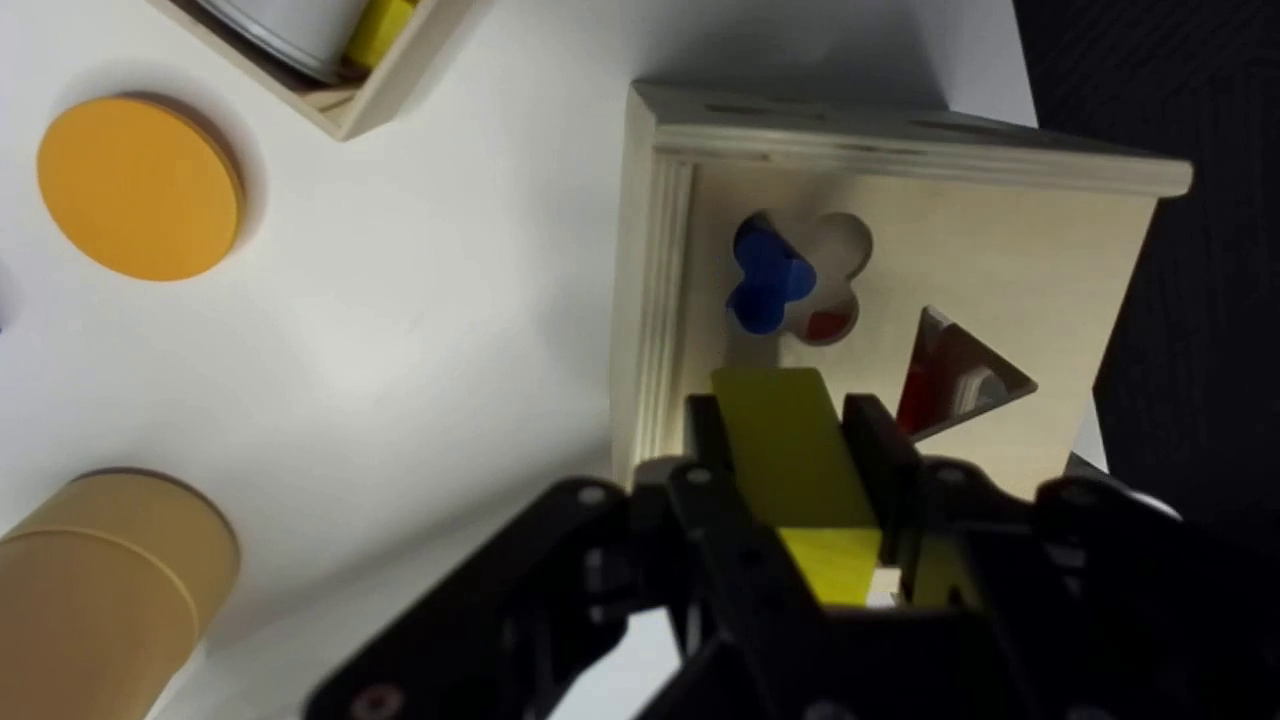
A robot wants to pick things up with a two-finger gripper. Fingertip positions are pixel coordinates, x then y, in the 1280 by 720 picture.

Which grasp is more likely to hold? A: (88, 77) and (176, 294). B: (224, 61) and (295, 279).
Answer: A

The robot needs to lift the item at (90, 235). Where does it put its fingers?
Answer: [[83, 77], [216, 288]]

